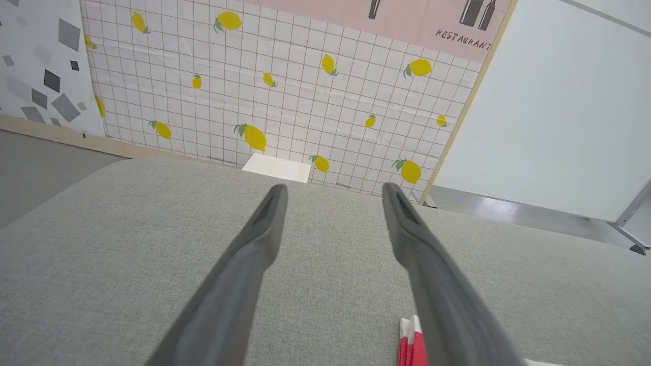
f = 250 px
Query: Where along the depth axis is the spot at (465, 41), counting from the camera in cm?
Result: 72.9
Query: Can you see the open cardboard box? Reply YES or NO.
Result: NO
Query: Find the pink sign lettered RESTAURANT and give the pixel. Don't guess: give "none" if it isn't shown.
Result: (422, 20)
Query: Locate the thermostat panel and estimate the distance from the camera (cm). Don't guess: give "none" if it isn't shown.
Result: none
